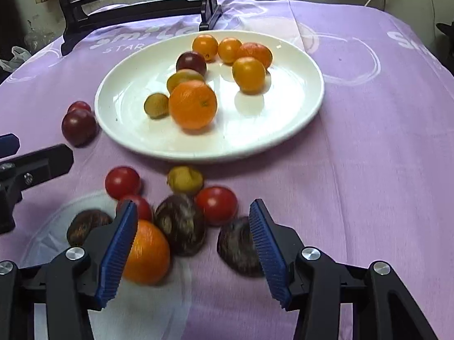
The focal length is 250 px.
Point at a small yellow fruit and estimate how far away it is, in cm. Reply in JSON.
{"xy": [185, 179], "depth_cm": 19.1}
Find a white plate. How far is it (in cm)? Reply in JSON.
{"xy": [292, 107], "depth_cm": 24.8}
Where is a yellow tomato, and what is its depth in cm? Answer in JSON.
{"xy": [249, 75], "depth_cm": 26.3}
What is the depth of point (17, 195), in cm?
9.8
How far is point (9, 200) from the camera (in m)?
0.082
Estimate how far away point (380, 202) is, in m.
0.159
